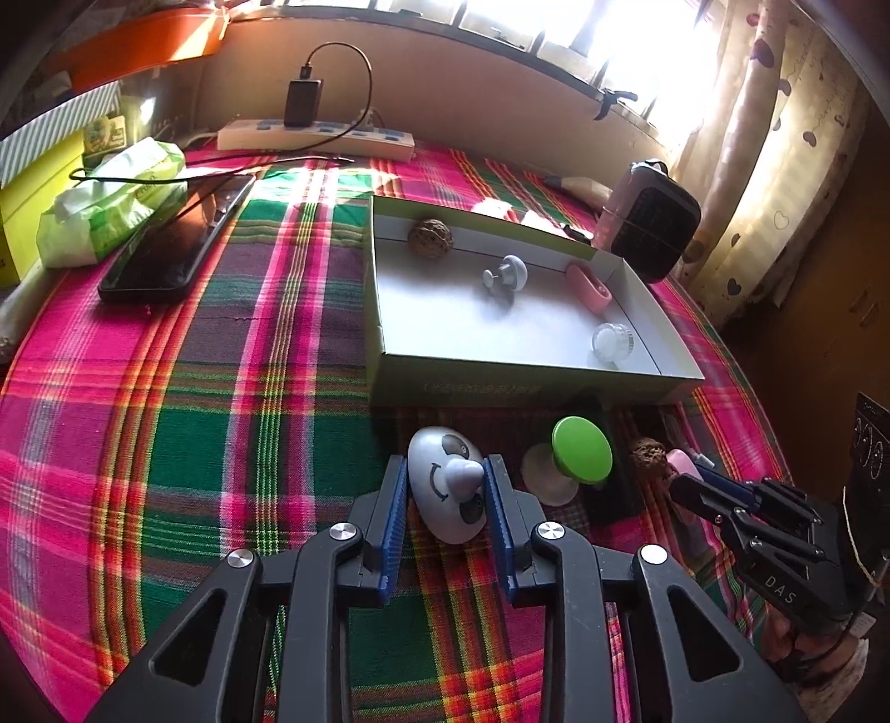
Moving straight from the camera at a steady speed, which of the green round cap at (582, 452) or the walnut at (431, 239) would be reached sooner?
the green round cap
If a crop box centered on the green round cap at (582, 452) were slid until it was centered on the walnut, would it slide left or right?
left
If a scanner bar swept this photo starting at its right side, which would it pass over sooner, the walnut or the green round cap at (582, 452)?
the green round cap
To get the walnut sharp after focusing on the green round cap at (582, 452), would the focus have to move farther out?
yes
